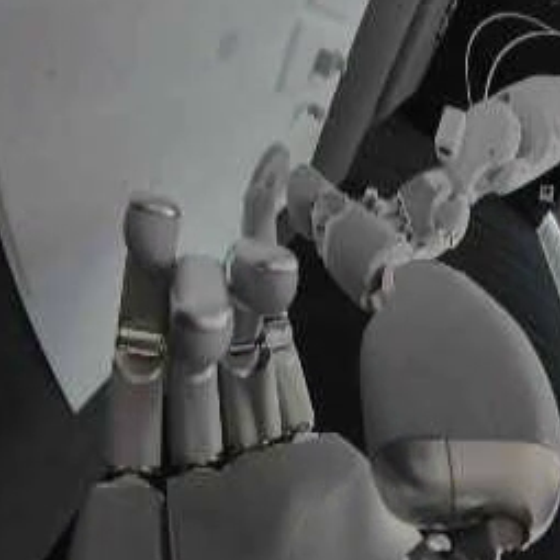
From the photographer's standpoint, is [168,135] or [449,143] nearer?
[168,135]

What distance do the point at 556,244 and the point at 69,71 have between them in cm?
281.7

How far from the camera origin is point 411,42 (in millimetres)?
747

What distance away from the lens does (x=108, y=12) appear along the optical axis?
0.082 metres

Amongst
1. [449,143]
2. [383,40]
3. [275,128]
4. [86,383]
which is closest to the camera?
[86,383]

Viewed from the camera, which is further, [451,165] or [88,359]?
[451,165]

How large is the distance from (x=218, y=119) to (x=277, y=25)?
6.8 centimetres

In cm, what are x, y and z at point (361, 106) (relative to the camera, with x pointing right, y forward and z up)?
(15.7, 52.7, 27.7)

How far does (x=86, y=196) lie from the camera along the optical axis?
0.119m

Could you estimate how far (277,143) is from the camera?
0.913 ft

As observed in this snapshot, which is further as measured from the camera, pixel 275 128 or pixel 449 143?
pixel 449 143

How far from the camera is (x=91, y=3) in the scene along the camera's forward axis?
0.075 metres

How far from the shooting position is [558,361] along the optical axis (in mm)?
1100

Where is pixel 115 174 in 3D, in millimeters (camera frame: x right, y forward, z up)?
(-81, 129, 40)

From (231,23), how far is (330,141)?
0.359m

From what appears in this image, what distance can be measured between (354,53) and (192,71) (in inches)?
11.55

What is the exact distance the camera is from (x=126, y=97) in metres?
0.112

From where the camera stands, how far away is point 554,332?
4.021 feet

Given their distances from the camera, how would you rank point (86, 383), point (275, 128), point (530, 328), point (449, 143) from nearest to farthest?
point (86, 383) → point (275, 128) → point (449, 143) → point (530, 328)

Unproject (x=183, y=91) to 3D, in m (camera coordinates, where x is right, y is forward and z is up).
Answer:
(-0.053, 0.140, 0.079)

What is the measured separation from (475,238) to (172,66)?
6.487ft

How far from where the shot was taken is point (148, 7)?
0.095 metres

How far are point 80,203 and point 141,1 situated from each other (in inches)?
2.93
